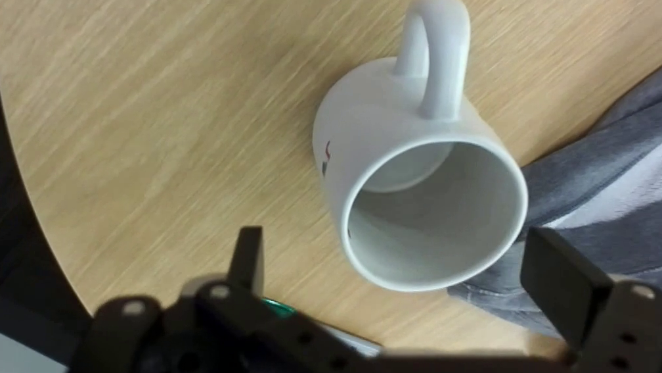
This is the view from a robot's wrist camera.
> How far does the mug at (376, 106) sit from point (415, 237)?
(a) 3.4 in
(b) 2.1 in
a
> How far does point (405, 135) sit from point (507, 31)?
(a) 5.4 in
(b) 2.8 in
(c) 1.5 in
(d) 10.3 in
a
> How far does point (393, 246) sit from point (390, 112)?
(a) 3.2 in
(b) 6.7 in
a
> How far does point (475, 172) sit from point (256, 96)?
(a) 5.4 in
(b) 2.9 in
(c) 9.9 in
a
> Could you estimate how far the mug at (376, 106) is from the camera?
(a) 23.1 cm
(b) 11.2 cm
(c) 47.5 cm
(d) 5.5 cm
a
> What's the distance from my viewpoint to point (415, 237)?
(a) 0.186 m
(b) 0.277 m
b
